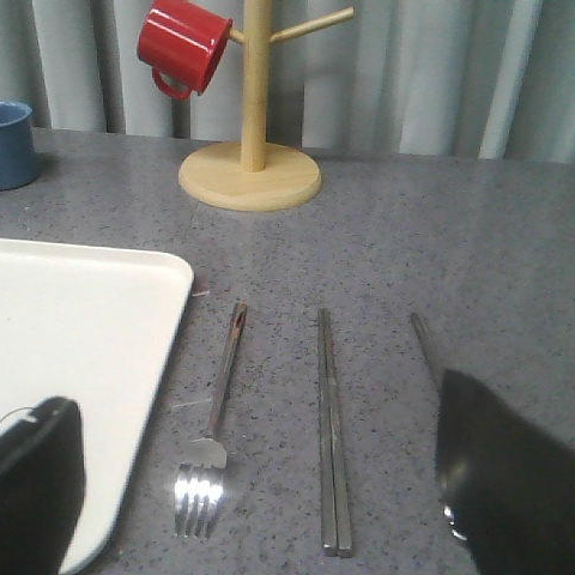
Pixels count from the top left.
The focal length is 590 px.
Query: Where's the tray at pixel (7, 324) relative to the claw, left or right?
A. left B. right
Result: A
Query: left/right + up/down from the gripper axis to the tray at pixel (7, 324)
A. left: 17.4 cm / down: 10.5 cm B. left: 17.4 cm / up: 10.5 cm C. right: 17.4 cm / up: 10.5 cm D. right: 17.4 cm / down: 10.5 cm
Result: A
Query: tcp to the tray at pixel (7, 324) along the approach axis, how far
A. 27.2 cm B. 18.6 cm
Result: A
